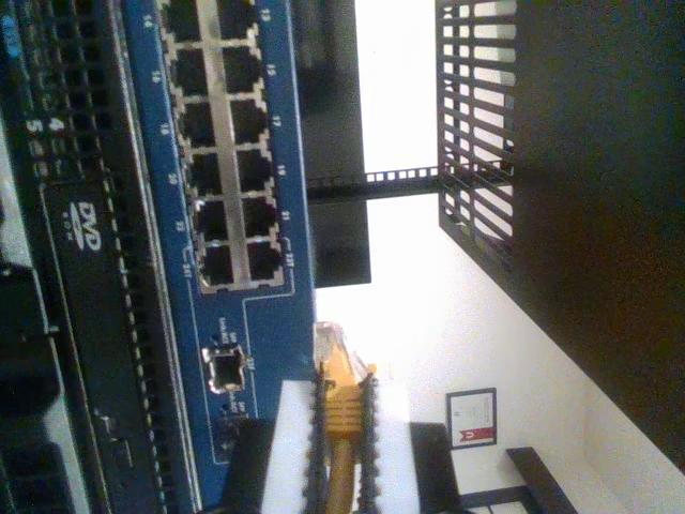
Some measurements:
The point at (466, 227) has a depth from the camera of 1.9 feet.
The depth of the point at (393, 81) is 6.8 feet.
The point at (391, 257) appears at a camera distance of 9.9 feet.
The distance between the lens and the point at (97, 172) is 0.6 feet.
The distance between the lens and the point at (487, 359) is 10.1 feet.
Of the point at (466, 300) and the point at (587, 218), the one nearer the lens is the point at (587, 218).
